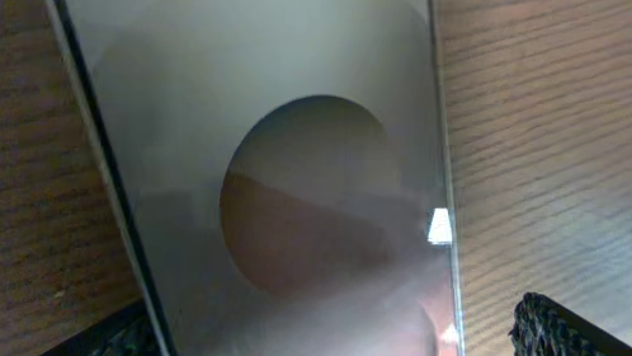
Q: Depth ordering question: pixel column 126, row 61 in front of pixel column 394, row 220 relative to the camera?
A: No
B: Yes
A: B
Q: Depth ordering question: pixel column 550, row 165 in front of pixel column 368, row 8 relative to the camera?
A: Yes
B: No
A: B
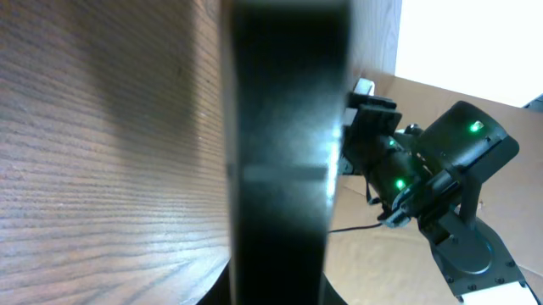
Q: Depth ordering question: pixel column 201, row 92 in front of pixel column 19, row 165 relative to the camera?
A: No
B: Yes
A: A
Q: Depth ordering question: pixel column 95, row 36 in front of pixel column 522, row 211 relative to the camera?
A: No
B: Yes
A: B
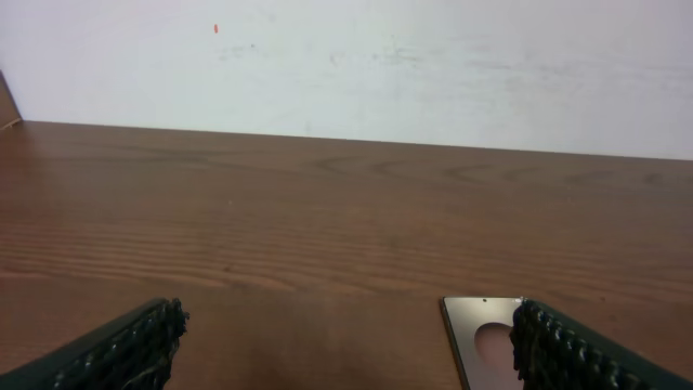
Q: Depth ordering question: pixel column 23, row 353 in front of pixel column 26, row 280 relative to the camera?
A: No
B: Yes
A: B
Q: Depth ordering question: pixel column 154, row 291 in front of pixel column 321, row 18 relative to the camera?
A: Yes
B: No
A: A
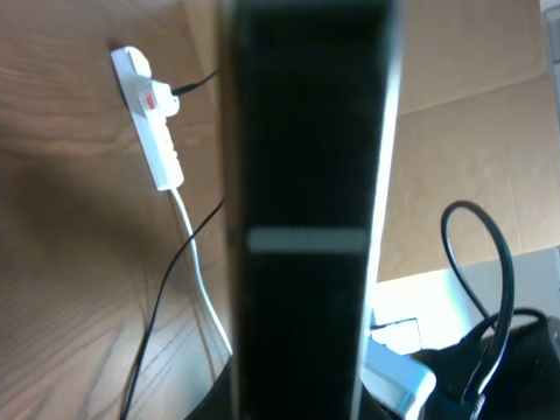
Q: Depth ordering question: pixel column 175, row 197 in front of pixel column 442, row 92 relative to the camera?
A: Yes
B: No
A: A
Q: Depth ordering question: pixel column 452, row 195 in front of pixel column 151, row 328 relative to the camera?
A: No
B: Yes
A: A
